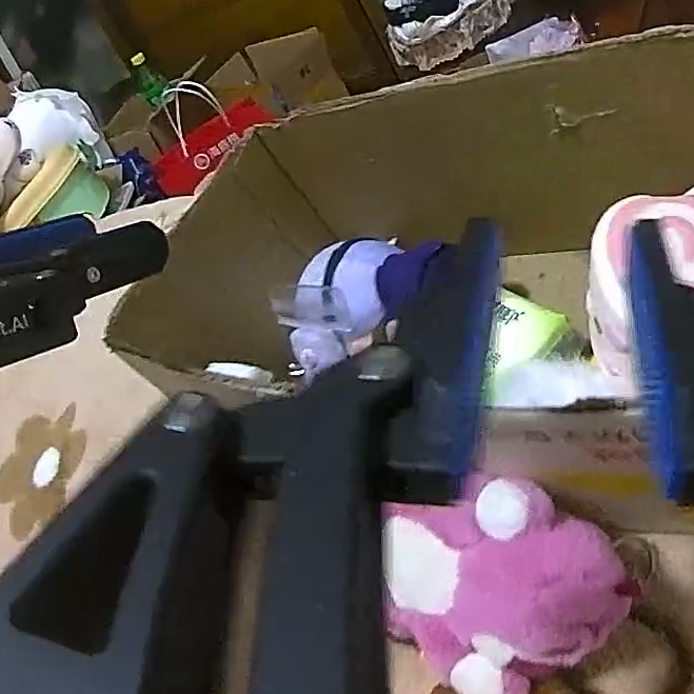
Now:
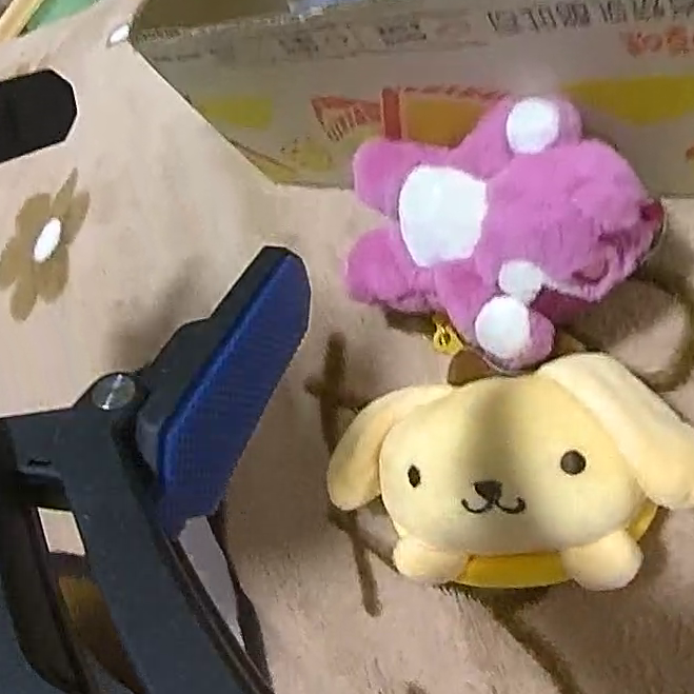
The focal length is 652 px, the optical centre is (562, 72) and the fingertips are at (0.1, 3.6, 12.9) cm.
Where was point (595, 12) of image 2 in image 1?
[556, 437]
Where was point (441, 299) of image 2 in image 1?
[419, 646]
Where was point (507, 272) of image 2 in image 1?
[479, 640]
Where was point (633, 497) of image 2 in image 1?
out of view
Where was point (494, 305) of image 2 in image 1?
[469, 662]
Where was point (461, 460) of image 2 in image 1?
out of view
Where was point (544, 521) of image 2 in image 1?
out of view
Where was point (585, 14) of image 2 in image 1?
[545, 437]
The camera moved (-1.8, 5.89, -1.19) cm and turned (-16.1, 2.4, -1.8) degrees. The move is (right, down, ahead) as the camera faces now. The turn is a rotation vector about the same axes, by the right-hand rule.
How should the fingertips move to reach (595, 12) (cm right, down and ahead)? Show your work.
Same point in image 1: (556, 437)
Lens distortion: too large to triangulate
Depth: about 16.4 cm
Right of the camera = (x - centre x) * depth / focal length = (595 - 562) * 16.4 / 652 = 0.8 cm
Down from the camera = (y - centre y) * depth / focal length = (12 - 72) * 16.4 / 652 = -1.5 cm
Offset = (right, down, depth) - fingertips = (0.8, -1.5, 16.4) - (0.1, 3.6, 12.9) = (0.7, -5.1, 3.5) cm
Is that point where the fingertips would close? no
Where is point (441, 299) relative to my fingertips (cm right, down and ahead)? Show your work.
Same point in image 1: (419, 646)
Lens distortion: too large to triangulate
Depth: about 18.9 cm
Right of the camera: about -3.7 cm
Down from the camera: about 7.0 cm
Offset = (right, down, depth) - fingertips = (-3.7, 7.0, 18.9) - (0.1, 3.6, 12.9) = (-3.8, 3.4, 6.0) cm
Is that point where the fingertips would close? no
